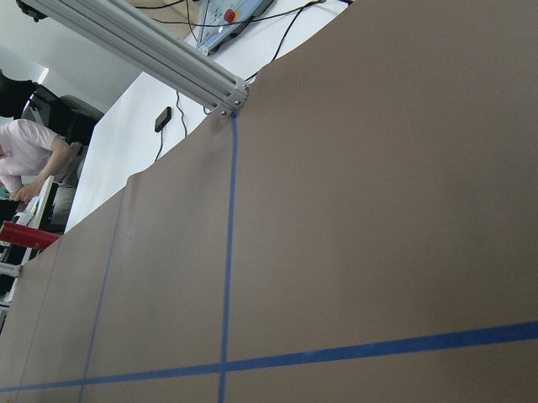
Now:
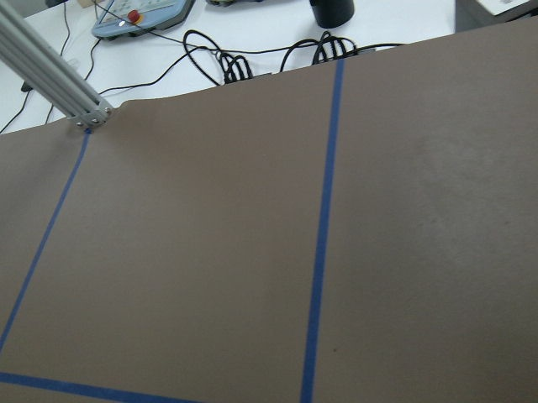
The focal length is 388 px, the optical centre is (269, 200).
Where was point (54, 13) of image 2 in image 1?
hidden
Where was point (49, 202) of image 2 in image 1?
[221, 193]
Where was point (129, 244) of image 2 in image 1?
[321, 194]
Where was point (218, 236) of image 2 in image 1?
[431, 138]
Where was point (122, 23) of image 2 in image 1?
[220, 29]
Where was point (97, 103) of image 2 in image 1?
[234, 83]
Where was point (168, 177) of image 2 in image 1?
[337, 112]
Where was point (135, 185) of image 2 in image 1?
[303, 138]
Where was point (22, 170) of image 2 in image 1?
[185, 179]
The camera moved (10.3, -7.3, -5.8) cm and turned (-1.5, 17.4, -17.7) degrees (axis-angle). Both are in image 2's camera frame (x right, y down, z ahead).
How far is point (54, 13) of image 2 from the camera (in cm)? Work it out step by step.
Same point in image 1: hidden, so can't triangulate
Depth: about 126.0 cm
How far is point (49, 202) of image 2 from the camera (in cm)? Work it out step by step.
Same point in image 1: (221, 193)
Lens distortion: small
Without the rotation = (221, 193) rotated by (1.5, -17.4, 17.7) degrees = (101, 147)
Parallax in y = 147 - 202 = -55 px
Pixels from centre = 147 - 200 = -53 px
Depth = (focal length * move down - pixels from centre * move ahead) / parallax = (388 * (-7.3) - (-53) * (-5.8)) / (-55) = (-2832.4 - 307.4) / (-55) = -3139.8 / (-55) = 57.1 cm
